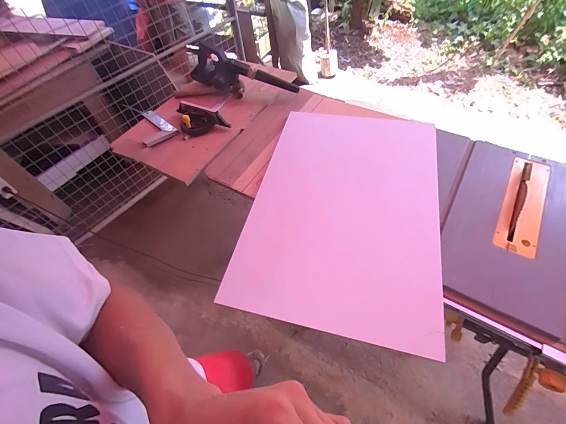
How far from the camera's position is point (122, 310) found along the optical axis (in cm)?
31.6

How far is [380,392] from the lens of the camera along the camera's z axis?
1290mm

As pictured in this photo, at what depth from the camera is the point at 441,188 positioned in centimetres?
82.7

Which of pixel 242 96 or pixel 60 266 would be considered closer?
pixel 60 266

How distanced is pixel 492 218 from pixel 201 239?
1668 millimetres

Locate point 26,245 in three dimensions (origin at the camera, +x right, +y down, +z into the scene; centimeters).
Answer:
(-25.6, 3.3, 28.1)

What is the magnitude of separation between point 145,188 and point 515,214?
6.754ft

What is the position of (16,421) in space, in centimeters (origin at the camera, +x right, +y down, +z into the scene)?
(-16.6, 13.1, 17.6)

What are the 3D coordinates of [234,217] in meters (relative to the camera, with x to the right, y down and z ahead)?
(-0.350, 0.038, 2.032)

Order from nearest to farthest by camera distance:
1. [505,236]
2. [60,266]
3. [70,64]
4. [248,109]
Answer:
[60,266]
[505,236]
[248,109]
[70,64]

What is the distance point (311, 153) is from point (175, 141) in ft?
1.832

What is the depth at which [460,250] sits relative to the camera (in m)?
0.723

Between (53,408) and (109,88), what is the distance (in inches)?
74.13

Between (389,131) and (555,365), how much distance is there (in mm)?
732

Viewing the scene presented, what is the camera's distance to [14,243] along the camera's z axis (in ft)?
0.885

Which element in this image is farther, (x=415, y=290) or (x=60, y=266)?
(x=415, y=290)

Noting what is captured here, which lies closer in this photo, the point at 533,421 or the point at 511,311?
the point at 511,311

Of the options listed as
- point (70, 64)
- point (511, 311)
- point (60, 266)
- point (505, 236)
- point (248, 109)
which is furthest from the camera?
point (70, 64)

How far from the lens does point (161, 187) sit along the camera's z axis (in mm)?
2257

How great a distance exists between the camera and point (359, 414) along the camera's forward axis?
48.43 inches

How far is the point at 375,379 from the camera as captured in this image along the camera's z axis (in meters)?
1.323

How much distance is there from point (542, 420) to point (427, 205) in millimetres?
1207

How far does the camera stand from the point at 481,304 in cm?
65.4
